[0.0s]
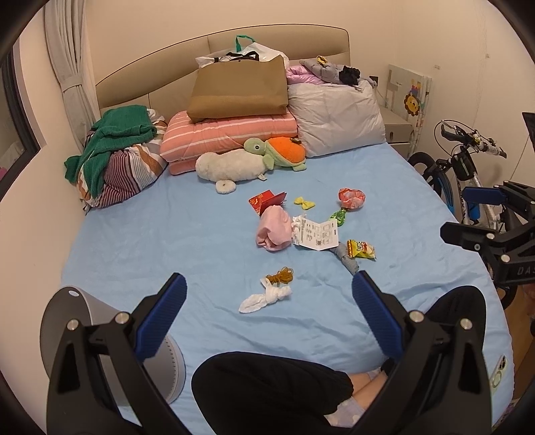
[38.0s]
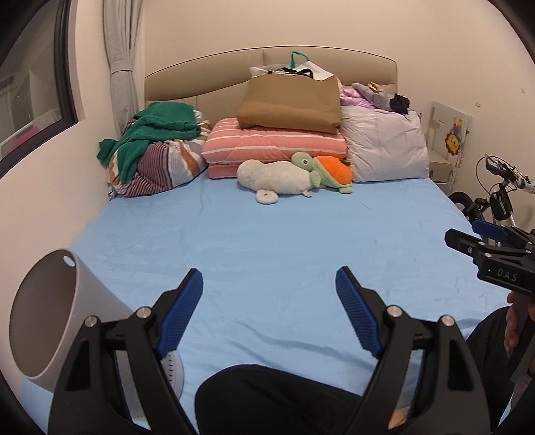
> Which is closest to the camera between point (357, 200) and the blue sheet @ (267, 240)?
the blue sheet @ (267, 240)
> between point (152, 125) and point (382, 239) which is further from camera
point (152, 125)
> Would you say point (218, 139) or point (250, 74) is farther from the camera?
point (250, 74)
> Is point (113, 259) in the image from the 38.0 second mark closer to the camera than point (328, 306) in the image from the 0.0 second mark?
no
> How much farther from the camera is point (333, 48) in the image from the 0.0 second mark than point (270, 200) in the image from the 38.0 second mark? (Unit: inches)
8 in
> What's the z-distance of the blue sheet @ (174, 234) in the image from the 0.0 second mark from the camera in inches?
26 in
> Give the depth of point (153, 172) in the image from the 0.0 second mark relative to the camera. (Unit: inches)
34 in
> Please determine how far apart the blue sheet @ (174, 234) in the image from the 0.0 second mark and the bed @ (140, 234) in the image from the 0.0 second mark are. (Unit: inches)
7 in
